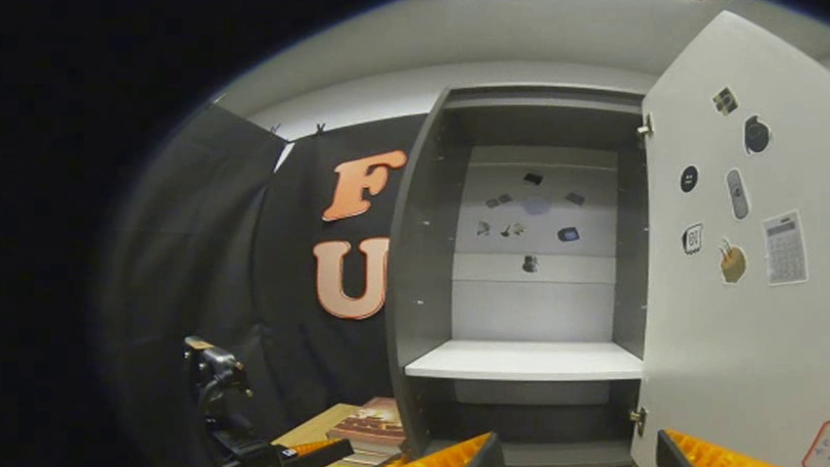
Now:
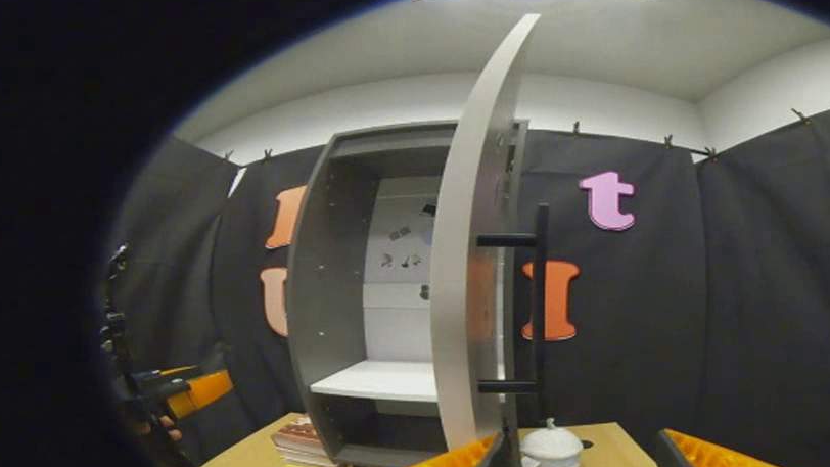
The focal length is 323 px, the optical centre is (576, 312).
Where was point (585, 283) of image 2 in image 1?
hidden
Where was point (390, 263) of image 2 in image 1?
[488, 231]
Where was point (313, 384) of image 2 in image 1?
[407, 365]
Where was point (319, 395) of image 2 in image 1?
[412, 378]
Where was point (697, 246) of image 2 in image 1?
hidden
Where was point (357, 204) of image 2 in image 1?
[454, 166]
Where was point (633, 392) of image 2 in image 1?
hidden
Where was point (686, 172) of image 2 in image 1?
hidden
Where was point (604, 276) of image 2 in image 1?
hidden
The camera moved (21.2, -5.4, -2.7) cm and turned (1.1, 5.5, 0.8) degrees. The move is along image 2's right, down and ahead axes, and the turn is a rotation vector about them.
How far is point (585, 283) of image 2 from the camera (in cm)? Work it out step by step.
Match in image 1: hidden, so can't triangulate
Depth ≈ 110.5 cm
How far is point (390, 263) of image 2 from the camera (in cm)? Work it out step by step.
Match in image 1: (488, 231)
Lens distortion: too large to triangulate
Depth ≈ 78.1 cm
